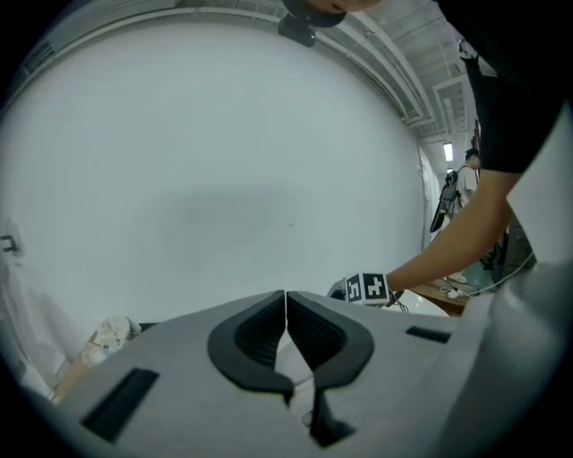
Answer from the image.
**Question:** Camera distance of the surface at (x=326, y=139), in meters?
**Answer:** 0.629 meters

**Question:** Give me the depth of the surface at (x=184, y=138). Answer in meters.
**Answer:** 0.371 meters

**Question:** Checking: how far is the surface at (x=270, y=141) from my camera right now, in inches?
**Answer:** 20.2 inches

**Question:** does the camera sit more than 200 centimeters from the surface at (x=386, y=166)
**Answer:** No

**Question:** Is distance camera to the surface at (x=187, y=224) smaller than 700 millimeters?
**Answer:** Yes

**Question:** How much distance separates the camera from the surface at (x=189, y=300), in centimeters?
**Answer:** 43.4 centimeters

